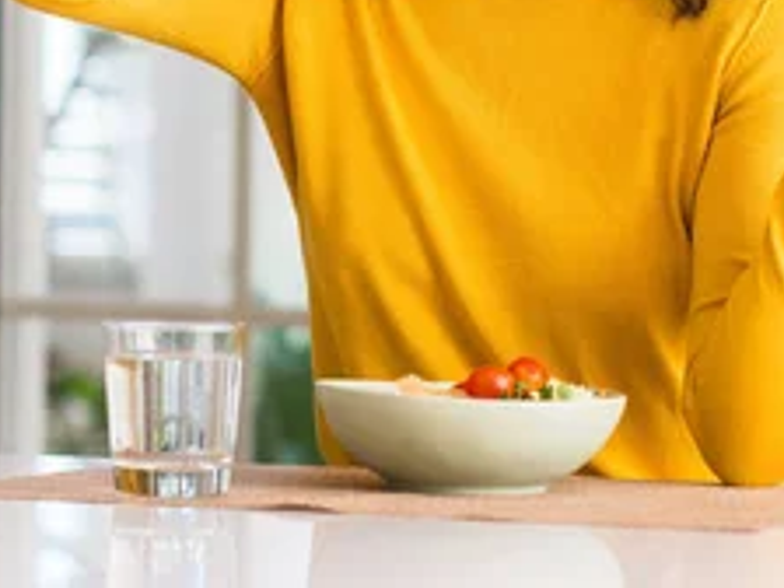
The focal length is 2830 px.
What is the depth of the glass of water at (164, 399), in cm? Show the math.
Edge pixels: (173, 321), (173, 499)
Actual span ≈ 10.4 cm
Apparent span = 499 − 321 = 178 px
Distance from the camera = focal length × actual span ÷ apparent span = 2830 × 10.4 ÷ 178 = 165.3 cm
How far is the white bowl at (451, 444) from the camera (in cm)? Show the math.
Edge pixels: (314, 400), (624, 415)
Actual span ≈ 18.5 cm
Apparent span = √((624 − 314)² + (415 − 400)²) = 310 px
Distance from the camera = focal length × actual span ÷ apparent span = 2830 × 18.5 ÷ 310 = 168.9 cm
